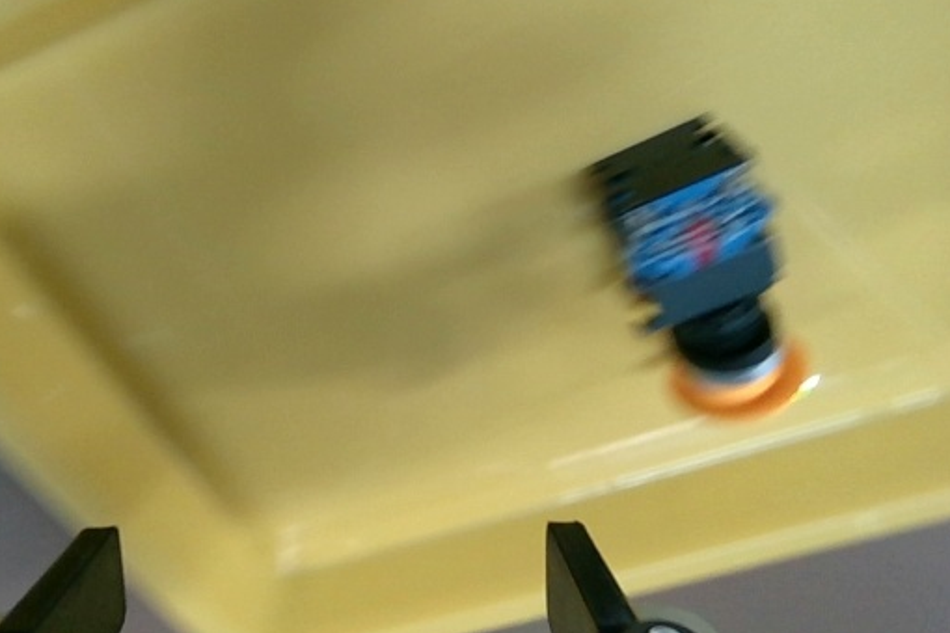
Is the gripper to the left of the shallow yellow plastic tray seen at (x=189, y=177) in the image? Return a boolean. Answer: false
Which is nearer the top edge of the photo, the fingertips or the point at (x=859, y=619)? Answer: the fingertips
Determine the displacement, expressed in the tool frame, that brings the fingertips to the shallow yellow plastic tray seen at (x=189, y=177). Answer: left 0.041 metres, up 0.082 metres, forward 0.040 metres
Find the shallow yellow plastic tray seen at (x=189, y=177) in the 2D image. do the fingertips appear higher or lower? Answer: lower
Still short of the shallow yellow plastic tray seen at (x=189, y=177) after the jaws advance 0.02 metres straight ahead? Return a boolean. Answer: true
